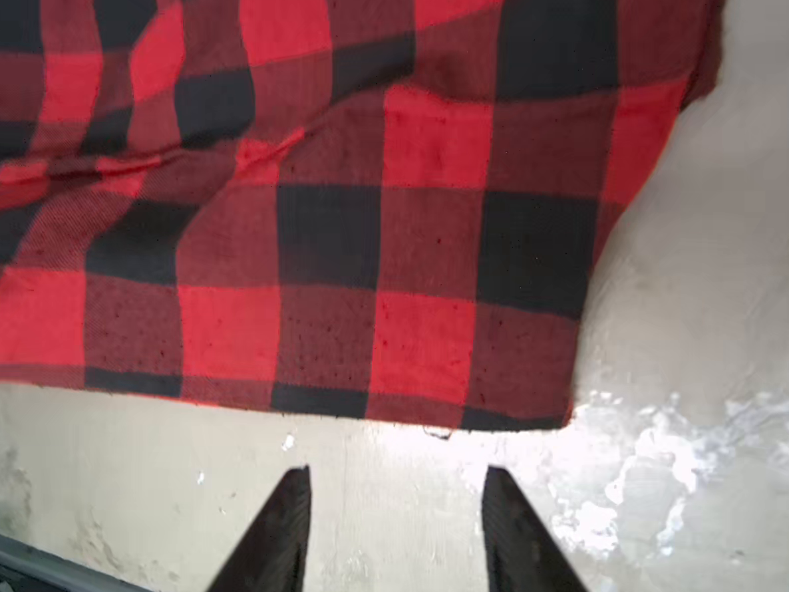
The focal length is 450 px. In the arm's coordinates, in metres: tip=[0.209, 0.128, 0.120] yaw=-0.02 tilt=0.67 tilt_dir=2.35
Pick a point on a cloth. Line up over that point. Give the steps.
Cloth: at (291, 104)
Where the gripper would land: (507, 381)
Error right in the image ~ -0.095 m
Error up in the image ~ 0.109 m
Image right, in the arm's axes = (cos(yaw), sin(yaw)) = (cos(-0.02), sin(-0.02)) = (1.000, -0.020)
Image up, in the arm's axes = (-sin(yaw), cos(yaw)) = (0.020, 1.000)
Move = error right * image right + error up * image up = -0.095 * (1.000, -0.020) + 0.109 * (0.020, 1.000) = (-0.093, 0.111) m
Target = tip + move = (0.209, 0.128) + (-0.093, 0.111) = (0.116, 0.239) m
Length of the move = sqrt((-0.093)**2 + 0.111**2) = 0.145 m
Lined up before moving (within 0.02 m)? 0.145 >= 0.02, so no
